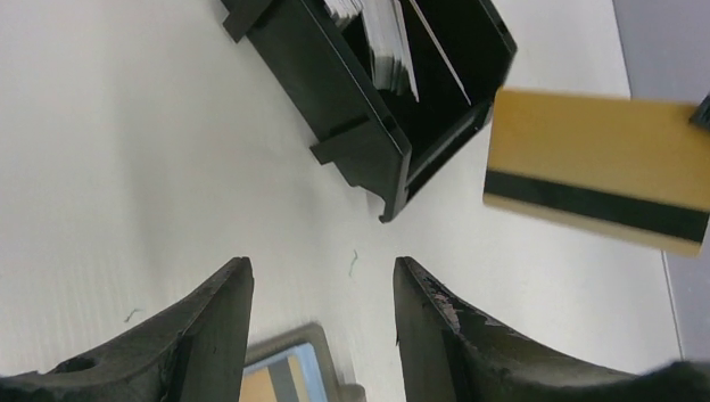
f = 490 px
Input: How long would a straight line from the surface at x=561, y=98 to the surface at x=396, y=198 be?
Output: ~11.0 cm
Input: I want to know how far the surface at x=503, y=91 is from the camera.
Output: Roughly 21.4 cm from the viewpoint.
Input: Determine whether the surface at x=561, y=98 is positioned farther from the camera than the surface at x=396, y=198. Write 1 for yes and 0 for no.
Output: 0
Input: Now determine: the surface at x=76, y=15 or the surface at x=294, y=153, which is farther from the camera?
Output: I think the surface at x=294, y=153.
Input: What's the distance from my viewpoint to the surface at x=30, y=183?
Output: Depth: 22.7 cm.
